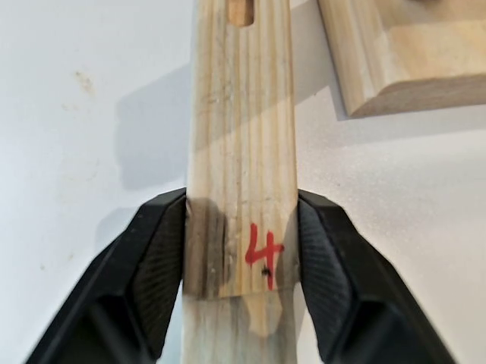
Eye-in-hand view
- dist the point at (365, 128) to the loose leg near (241, 105): 7.3 centimeters
- the point at (96, 219) vs the loose leg near (241, 105) nearer: The loose leg near (241, 105)
- the point at (202, 241) observed depth: 7.9 centimeters
